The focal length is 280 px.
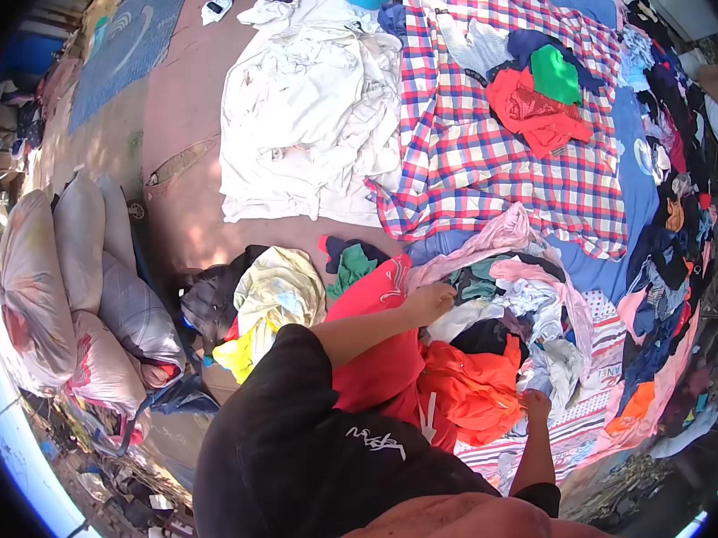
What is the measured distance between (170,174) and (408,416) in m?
1.610

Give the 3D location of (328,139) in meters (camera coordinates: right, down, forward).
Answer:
(-0.122, -0.489, 0.964)

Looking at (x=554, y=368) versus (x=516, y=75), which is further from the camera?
(x=554, y=368)

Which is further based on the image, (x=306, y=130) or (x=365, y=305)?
(x=306, y=130)

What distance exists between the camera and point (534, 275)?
0.941 metres

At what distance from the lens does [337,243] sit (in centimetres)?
115.0

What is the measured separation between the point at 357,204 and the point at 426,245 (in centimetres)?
33.3

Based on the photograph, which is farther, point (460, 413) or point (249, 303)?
point (249, 303)

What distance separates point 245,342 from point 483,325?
40.07 inches

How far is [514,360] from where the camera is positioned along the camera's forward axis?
0.927 metres

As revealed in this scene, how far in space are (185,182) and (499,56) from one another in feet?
5.337

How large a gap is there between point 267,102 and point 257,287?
769 millimetres

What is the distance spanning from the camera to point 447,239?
1.081 meters

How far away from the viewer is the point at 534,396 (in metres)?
0.565

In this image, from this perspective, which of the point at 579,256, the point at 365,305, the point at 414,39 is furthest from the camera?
the point at 579,256

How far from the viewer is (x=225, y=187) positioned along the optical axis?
46.80 inches

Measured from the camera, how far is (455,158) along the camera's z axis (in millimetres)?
995

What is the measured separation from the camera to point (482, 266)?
3.317 feet

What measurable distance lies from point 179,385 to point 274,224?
3.412 ft

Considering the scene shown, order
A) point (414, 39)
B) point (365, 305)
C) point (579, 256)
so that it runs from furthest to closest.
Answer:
point (579, 256), point (414, 39), point (365, 305)

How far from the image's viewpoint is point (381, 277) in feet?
2.524

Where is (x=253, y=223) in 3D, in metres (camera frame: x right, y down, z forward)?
(-0.498, -0.210, 1.224)

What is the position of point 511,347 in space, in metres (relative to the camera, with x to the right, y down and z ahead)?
(0.617, 0.329, 0.973)
